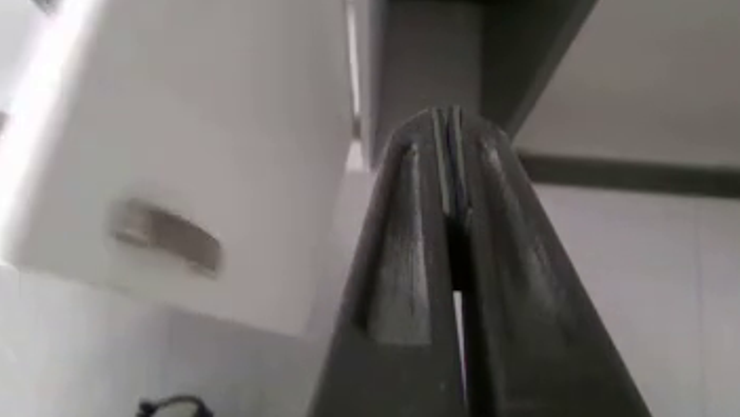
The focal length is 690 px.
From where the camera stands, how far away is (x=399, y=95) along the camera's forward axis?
45.13 inches

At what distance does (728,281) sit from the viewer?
1088 mm

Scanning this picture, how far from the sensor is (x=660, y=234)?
43.44 inches

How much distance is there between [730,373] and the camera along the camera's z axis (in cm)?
107.4

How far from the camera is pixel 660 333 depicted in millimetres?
1085
